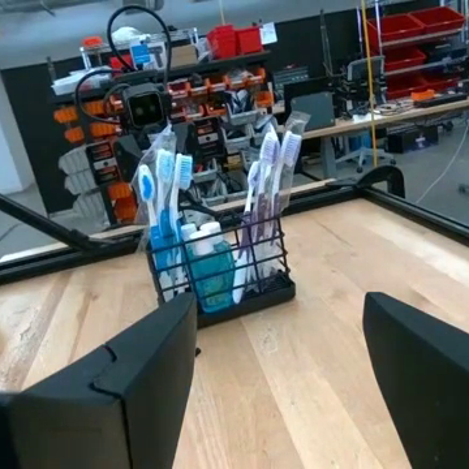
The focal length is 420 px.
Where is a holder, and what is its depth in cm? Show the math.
Pixel: (267, 288)
Opposite edges: (156, 291), (286, 252)
Size in the image = √((286 − 156)² + (291 − 252)²) = 136 px
Real size ≈ 15.1 cm
Depth = focal length × real size / size in the image = 420 × 15.1 / 136 = 46.6 cm
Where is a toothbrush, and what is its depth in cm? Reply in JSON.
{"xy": [241, 272], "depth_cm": 46.5}
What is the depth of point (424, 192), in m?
3.372
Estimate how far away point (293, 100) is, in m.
2.345
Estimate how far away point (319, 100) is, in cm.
237.2
